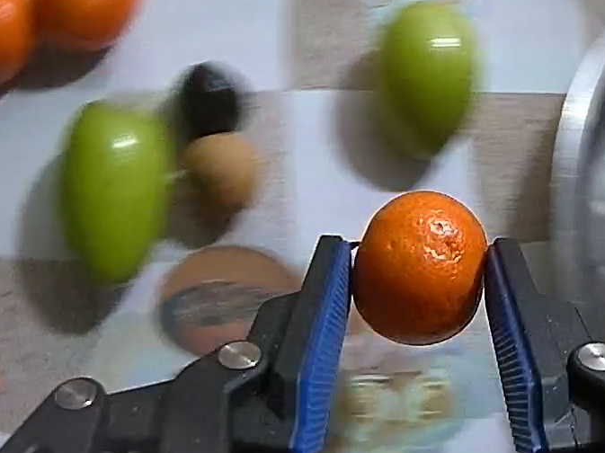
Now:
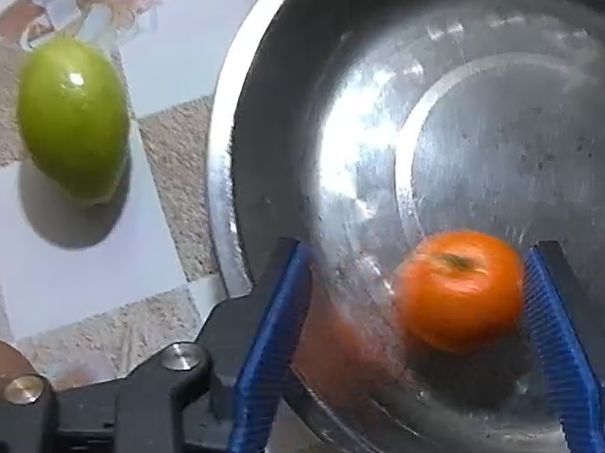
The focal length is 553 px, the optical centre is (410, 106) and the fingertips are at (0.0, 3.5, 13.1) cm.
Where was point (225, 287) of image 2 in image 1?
[562, 262]
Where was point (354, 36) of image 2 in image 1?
out of view
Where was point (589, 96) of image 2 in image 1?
out of view
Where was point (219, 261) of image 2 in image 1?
[557, 244]
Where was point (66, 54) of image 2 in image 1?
[442, 15]
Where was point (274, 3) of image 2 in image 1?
out of view
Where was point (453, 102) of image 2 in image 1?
out of view
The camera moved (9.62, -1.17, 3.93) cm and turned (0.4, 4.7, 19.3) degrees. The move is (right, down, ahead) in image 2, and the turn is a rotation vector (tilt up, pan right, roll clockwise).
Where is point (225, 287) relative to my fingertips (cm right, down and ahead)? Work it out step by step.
In image 1: (562, 262)
Lens distortion: too large to triangulate
Estimated depth ≈ 13.1 cm
Right of the camera ≈ -4.8 cm
Down from the camera ≈ 4.6 cm
Offset = (right, down, depth) − fingertips = (-4.8, 4.6, 13.1) − (0.0, 3.5, 13.1) = (-4.8, 1.1, 0.0) cm
Would closing now pinch that exact spot? maybe
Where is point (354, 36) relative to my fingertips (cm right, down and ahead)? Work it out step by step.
In image 1: out of view, so can't triangulate
Estimated depth ≈ 20.4 cm
Right of the camera = (x − centre x) × depth ÷ focal length = (354 − 410) × 20.4 ÷ 553 = -2.1 cm
Down from the camera = (y − centre y) × depth ÷ focal length = (36 − 106) × 20.4 ÷ 553 = -2.6 cm
Offset = (right, down, depth) − fingertips = (-2.1, -2.6, 20.4) − (0.0, 3.5, 13.1) = (-2.1, -6.1, 7.3) cm
Would closing now pinch that exact spot? no
